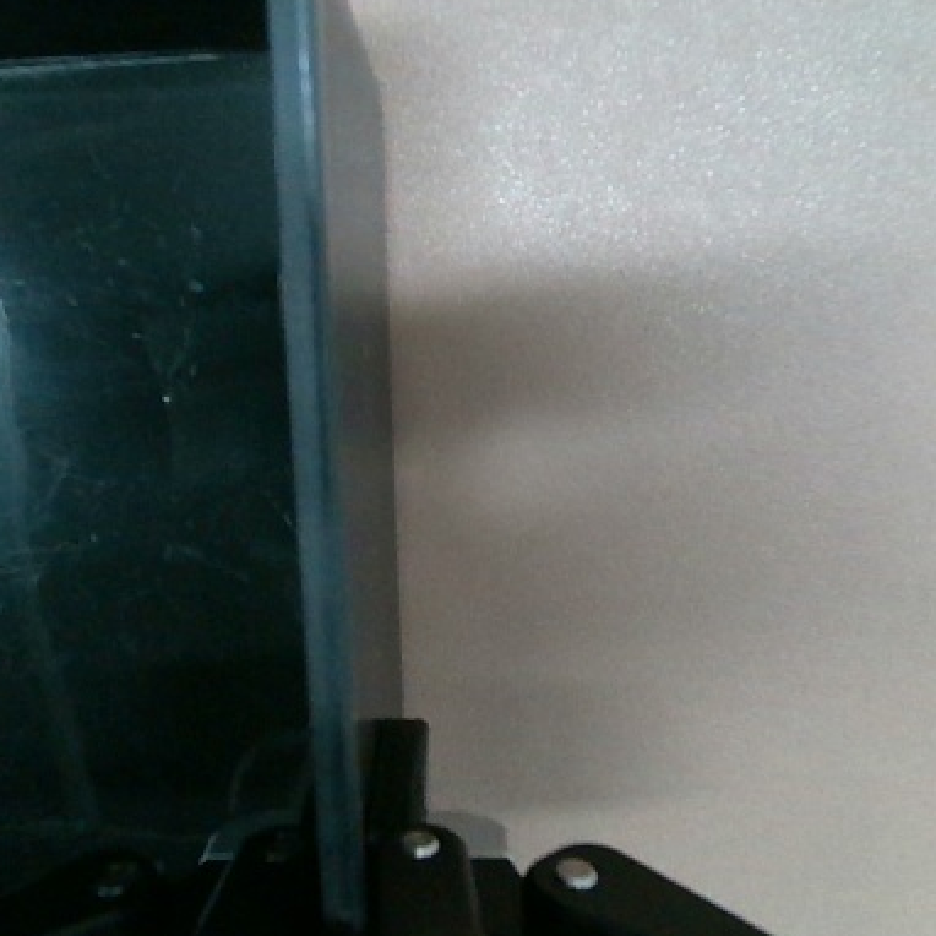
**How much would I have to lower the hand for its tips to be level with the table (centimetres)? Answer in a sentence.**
To bring its tips level with the table, the hand must descend 3.7 centimeters.

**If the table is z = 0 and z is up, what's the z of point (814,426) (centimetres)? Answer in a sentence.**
Measured up from the table, point (814,426) is at 0.0 centimeters.

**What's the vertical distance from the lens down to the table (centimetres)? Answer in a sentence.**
The camera is 18.4 centimeters above the table.

